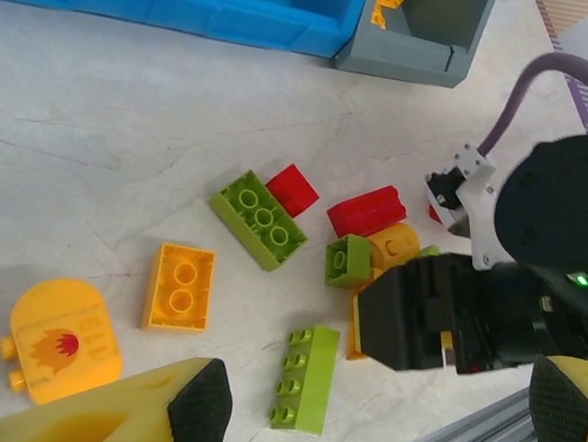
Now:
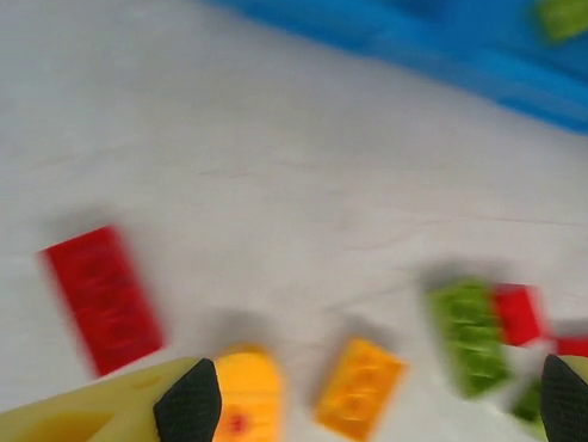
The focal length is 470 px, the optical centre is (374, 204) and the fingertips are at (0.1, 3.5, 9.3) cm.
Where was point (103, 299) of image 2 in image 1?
out of view
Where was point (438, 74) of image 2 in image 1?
[151, 14]
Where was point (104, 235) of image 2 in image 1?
out of view
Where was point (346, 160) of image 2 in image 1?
[90, 108]
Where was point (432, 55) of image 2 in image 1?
out of view
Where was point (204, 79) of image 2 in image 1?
out of view
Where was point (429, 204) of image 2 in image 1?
[185, 131]
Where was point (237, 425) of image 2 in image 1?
[67, 345]
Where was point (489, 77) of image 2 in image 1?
[195, 4]
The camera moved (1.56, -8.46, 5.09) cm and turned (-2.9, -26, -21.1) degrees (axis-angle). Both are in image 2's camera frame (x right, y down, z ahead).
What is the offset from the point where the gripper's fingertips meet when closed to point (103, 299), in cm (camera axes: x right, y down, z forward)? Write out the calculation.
In image 1: out of view, so can't triangulate
Estimated depth ~ 21.4 cm
Right of the camera ~ -12.5 cm
Down from the camera ~ 4.3 cm
From the fingertips = (right, down, depth) - fingertips = (-12.5, 4.3, 21.4) - (0.1, 3.5, 9.3) = (-12.6, 0.8, 12.1) cm
Is that point where the fingertips would close? no
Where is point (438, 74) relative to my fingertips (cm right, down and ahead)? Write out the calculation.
In image 1: (151, 14)
Lens distortion: small
With the camera's turn undone = (151, 14) rotated by (2.9, 26, 21.1) degrees = (454, -27)
Parallax in y = -27 - 74 = -101 px
Pixels from centre = -27 - 204 = -231 px
Depth = (focal length * move down - pixels from centre * move ahead) / parallax = (470 * (-8.46) - (-231) * 5.09) / (-101) = (-3976.2 - (-1175.79)) / (-101) = -2800.41 / (-101) = 27.7 cm
Right of the camera = (x - centre x) * depth / focal length = (438 - 374) * 27.7 / 470 = 3.8 cm
Down from the camera = (y - centre y) * depth / focal length = (74 - 204) * 27.7 / 470 = -7.7 cm
From the fingertips = (right, down, depth) - fingertips = (3.8, -7.7, 27.7) - (0.1, 3.5, 9.3) = (3.7, -11.2, 18.4) cm
Is that point where the fingertips would close? no
